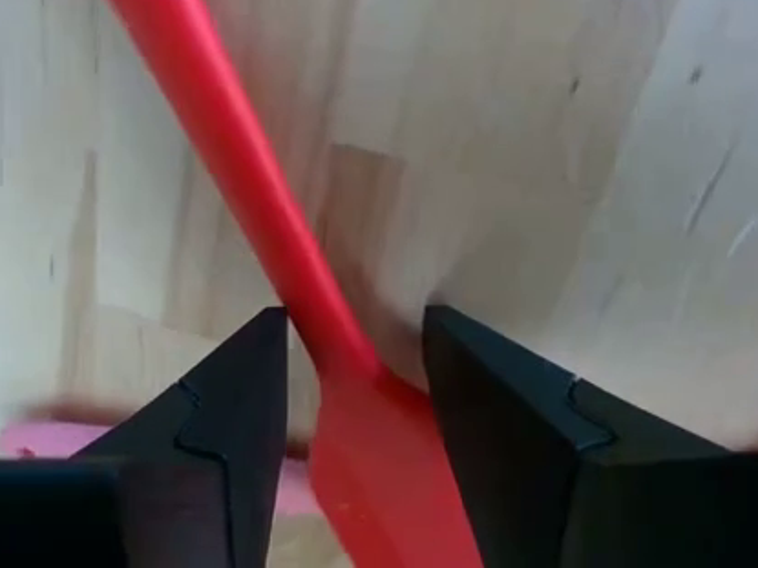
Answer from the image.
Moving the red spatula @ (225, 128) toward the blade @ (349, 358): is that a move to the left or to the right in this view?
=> right
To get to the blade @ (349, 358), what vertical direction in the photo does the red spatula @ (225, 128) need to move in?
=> down
